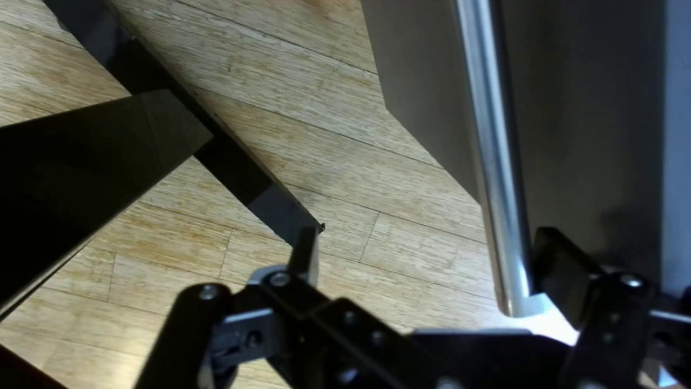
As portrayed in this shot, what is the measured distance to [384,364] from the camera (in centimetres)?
7.5

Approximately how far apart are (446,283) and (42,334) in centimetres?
95.9

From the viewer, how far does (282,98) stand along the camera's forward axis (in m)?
0.779

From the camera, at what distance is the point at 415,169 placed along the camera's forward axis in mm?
853

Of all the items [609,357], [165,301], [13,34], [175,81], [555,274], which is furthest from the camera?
[165,301]

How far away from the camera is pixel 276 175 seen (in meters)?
0.834

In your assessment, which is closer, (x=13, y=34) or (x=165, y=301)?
(x=13, y=34)

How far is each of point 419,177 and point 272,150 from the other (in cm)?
31.8

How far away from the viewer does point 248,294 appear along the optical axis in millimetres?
115

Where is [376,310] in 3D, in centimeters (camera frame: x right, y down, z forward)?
(6.9, 28.4, 97.8)

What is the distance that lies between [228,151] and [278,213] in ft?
0.476

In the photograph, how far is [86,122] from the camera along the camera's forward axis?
37.6cm

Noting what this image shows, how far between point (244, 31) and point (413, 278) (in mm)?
651

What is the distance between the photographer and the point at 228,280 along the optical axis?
91.3 cm

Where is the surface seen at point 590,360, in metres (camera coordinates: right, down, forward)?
(0.046, 0.031, 0.075)

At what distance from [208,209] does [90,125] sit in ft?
1.574

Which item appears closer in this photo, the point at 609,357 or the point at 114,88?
the point at 609,357

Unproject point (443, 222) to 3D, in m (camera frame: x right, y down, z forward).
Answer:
(0.218, 0.060, 0.904)

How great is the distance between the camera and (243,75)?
757mm

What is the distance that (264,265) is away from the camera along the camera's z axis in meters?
0.906

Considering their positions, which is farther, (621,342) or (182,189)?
(182,189)

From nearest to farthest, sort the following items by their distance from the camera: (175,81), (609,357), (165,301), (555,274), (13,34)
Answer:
(609,357), (555,274), (175,81), (13,34), (165,301)

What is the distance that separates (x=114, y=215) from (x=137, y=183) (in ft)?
0.200
